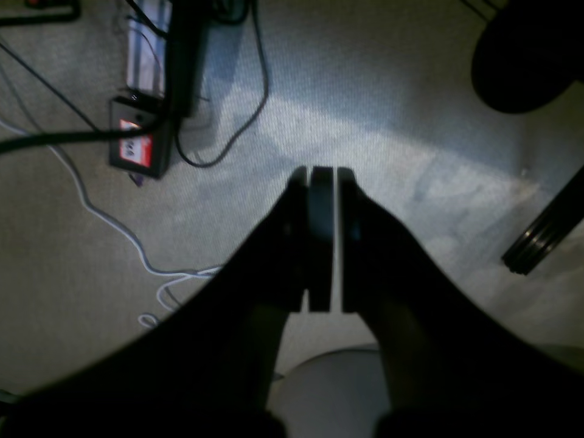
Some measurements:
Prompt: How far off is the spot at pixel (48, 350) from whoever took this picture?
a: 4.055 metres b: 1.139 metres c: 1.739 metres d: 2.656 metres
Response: b: 1.139 metres

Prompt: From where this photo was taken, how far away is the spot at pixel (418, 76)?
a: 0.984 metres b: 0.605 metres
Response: b: 0.605 metres

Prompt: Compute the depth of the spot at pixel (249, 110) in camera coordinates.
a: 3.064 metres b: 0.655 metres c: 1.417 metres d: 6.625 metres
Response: b: 0.655 metres

